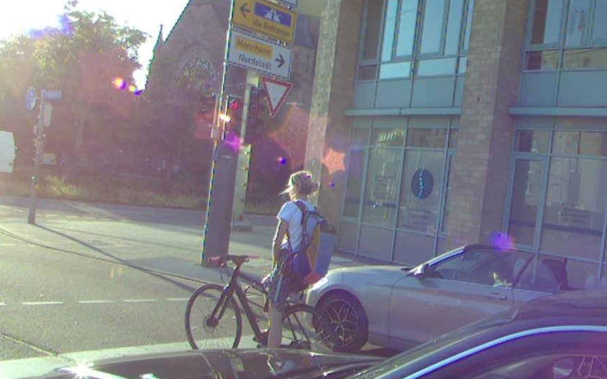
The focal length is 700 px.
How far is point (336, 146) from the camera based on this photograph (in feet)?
61.3

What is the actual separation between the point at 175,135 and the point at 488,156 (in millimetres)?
44998

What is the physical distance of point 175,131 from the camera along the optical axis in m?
57.1

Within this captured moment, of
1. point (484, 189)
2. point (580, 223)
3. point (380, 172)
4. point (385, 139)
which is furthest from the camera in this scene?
point (385, 139)

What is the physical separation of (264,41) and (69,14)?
41377 mm

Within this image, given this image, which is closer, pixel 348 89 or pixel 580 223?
pixel 580 223

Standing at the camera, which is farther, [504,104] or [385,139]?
[385,139]

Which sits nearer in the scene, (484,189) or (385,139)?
(484,189)

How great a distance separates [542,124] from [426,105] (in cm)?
327

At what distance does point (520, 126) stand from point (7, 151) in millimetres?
31151

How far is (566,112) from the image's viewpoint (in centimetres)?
1323

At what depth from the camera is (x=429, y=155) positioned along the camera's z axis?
1637 centimetres

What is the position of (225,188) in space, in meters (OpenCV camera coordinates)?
(-7.64, -0.11, 72.96)

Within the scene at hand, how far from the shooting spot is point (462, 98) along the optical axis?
15703 millimetres

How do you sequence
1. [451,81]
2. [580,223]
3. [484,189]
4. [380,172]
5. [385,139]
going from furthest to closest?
1. [385,139]
2. [380,172]
3. [451,81]
4. [484,189]
5. [580,223]

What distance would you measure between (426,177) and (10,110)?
221 ft

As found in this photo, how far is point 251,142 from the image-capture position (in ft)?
77.8

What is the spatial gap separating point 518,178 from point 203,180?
5853cm

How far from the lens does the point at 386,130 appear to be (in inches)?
732

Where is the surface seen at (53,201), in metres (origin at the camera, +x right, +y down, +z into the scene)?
(-10.35, 0.49, 31.01)

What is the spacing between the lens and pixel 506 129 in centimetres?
1427

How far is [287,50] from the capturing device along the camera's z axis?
14.3m

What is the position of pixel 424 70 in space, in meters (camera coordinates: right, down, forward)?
(3.44, -3.20, 19.60)
